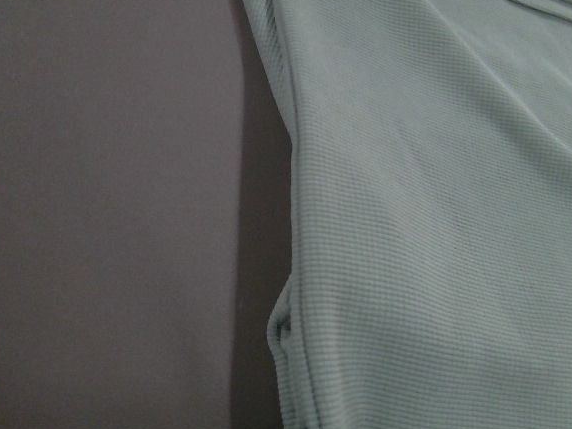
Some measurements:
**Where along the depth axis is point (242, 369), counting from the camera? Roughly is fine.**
about 16 cm

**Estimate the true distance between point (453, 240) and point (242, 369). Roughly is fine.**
about 11 cm

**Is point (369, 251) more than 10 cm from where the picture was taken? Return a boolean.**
true

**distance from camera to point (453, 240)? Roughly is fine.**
about 20 cm

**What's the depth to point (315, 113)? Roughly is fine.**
about 18 cm

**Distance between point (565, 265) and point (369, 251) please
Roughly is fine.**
about 12 cm

